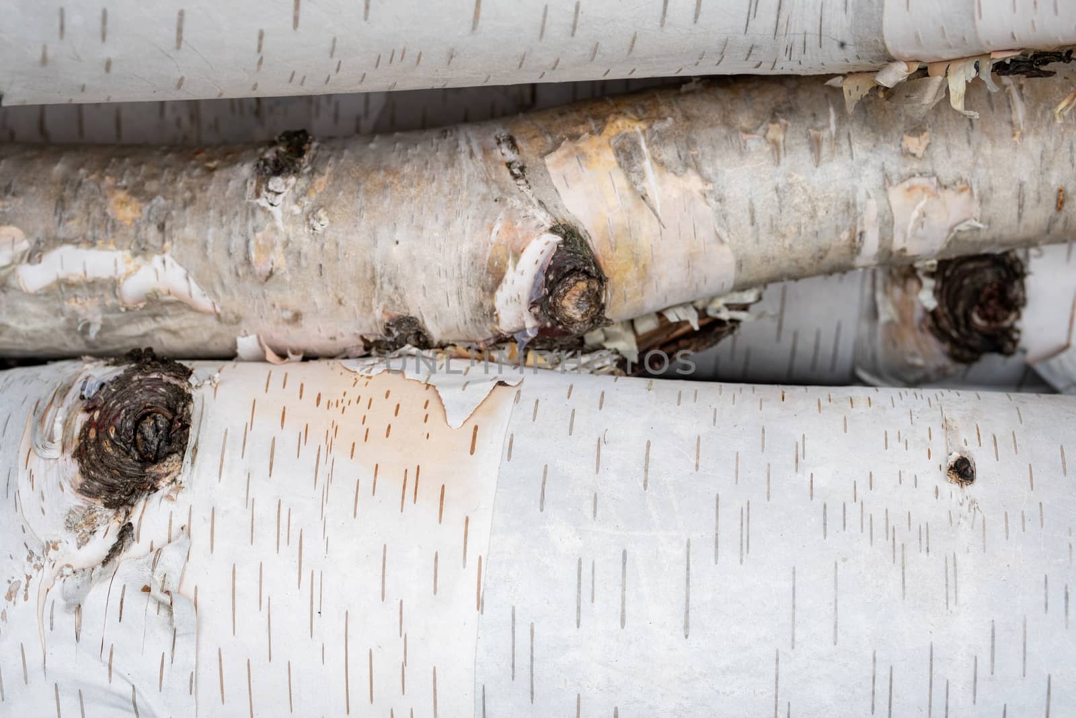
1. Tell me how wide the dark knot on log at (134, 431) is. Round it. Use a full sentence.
Edge to edge, the dark knot on log at (134, 431) spans 3 cm.
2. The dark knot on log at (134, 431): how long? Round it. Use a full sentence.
End to end, the dark knot on log at (134, 431) spans about 4 cm.
